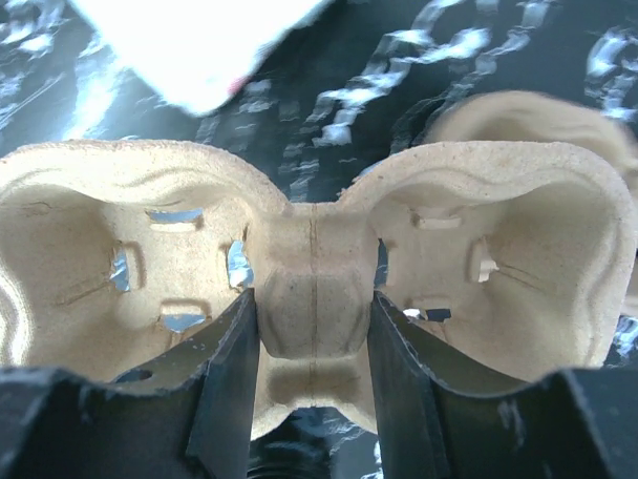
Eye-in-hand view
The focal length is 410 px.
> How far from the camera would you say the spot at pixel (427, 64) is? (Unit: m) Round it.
About 0.25 m from the camera.
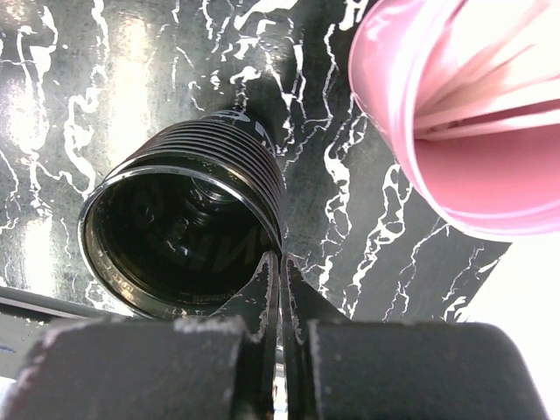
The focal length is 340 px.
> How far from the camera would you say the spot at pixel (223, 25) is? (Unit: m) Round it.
About 0.24 m from the camera.
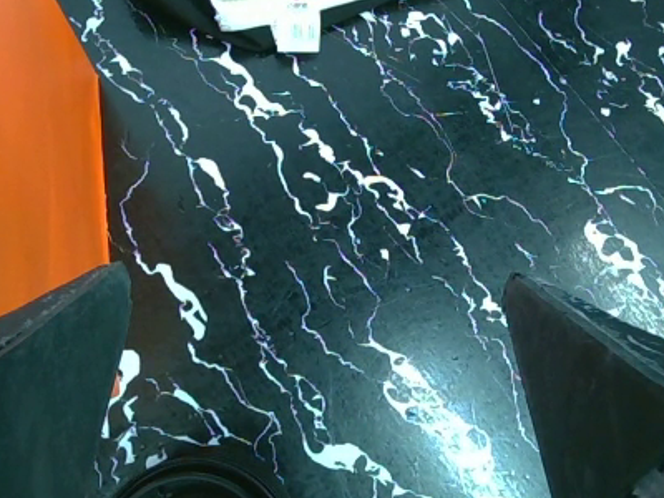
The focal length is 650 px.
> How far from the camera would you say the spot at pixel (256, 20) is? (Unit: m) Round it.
About 0.42 m from the camera.
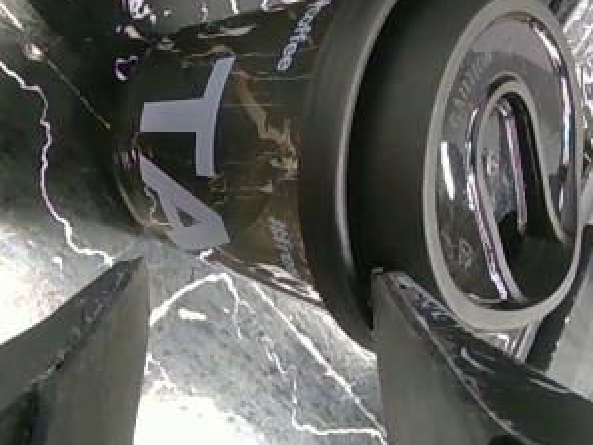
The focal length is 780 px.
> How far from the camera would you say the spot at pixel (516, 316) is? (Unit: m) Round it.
About 0.16 m from the camera.
